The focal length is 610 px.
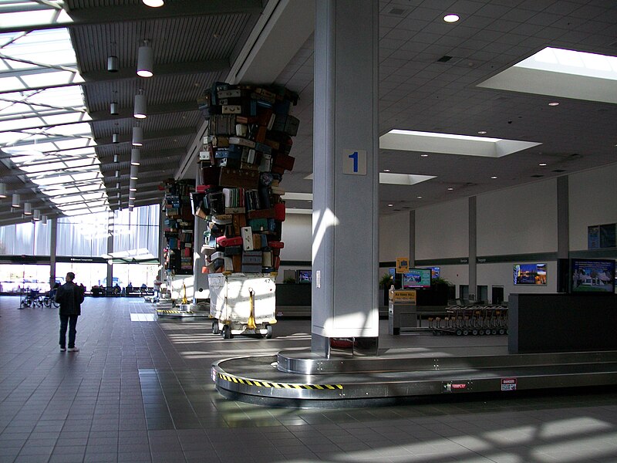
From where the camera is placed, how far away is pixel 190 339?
1512 centimetres

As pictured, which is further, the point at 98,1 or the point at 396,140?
the point at 396,140

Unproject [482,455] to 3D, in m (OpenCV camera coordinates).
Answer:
(1.53, 1.97, 5.36)

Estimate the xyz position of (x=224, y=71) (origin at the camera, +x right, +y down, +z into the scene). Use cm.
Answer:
(-216, -413, 1573)

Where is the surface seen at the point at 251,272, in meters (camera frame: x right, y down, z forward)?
(-1.41, 0.99, 14.96)

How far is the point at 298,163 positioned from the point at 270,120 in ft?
33.1

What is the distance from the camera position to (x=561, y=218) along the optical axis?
24.2 m

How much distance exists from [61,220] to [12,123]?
31213 mm

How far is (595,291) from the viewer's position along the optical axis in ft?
35.3

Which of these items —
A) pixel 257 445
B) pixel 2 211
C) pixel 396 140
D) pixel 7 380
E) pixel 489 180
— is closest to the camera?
pixel 257 445

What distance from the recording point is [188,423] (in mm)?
6332

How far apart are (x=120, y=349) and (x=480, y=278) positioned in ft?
68.9

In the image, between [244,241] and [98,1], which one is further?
[244,241]

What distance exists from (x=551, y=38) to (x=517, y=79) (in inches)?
111

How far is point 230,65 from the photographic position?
15.4 metres

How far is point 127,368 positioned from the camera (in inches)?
399

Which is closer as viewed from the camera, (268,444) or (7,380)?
(268,444)

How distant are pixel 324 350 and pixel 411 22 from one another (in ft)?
20.3

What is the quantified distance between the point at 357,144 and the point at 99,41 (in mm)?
7558

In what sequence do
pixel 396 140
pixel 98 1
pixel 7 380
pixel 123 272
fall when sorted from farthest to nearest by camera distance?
pixel 123 272, pixel 396 140, pixel 98 1, pixel 7 380

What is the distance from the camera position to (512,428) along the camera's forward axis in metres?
6.43

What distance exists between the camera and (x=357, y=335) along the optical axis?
8227mm

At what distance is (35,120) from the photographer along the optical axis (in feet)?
61.4
